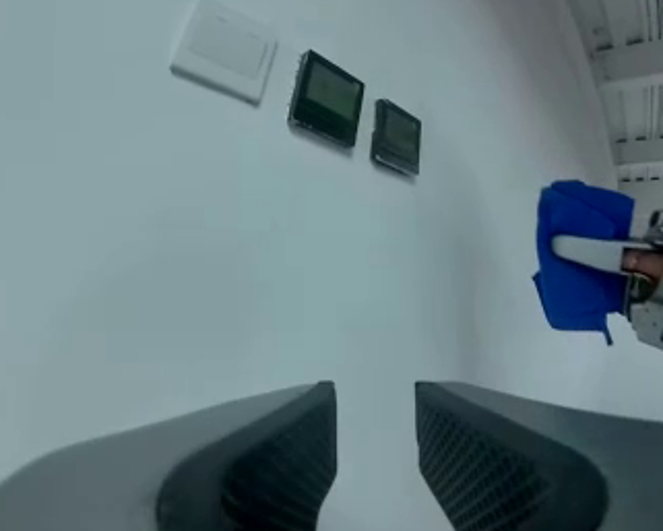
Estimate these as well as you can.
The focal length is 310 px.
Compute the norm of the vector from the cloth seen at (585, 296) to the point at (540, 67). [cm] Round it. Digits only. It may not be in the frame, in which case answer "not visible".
105
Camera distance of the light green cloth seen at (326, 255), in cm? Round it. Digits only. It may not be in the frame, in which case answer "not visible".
not visible
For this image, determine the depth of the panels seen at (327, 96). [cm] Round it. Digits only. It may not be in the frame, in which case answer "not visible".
31
